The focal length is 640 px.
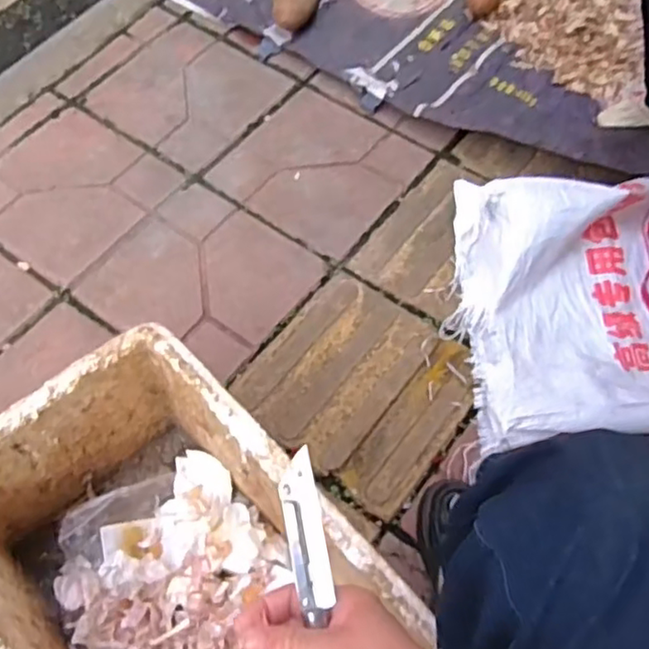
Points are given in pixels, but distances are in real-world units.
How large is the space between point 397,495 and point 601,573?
50.9 centimetres

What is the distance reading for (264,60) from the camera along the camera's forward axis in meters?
1.279

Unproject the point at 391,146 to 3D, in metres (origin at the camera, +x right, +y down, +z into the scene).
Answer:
(0.115, -0.309, 1.183)

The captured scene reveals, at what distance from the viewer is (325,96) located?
124.1cm

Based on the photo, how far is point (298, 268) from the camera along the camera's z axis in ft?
3.390

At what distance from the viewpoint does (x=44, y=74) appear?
1245mm

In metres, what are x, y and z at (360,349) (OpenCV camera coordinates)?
(0.052, 0.040, 0.959)

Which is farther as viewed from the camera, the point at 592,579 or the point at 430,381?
the point at 430,381

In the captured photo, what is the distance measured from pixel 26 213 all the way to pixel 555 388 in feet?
2.848

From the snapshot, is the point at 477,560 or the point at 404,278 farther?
the point at 404,278

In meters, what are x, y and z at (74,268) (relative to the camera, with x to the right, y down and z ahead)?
(-0.398, -0.086, 1.017)

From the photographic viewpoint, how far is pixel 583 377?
910mm

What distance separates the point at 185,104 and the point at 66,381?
726mm

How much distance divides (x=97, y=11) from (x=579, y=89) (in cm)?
95.4

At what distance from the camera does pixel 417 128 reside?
47.13 inches

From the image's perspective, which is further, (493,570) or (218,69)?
(218,69)

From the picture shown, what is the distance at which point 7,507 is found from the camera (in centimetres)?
69.9

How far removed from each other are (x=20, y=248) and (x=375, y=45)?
0.774 m

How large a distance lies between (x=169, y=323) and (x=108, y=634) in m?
0.466

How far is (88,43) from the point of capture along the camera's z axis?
4.246 feet

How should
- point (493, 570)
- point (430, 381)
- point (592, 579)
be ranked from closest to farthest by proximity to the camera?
point (592, 579) < point (493, 570) < point (430, 381)

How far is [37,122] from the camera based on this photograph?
3.826ft

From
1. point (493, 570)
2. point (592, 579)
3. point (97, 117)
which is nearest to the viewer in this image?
point (592, 579)
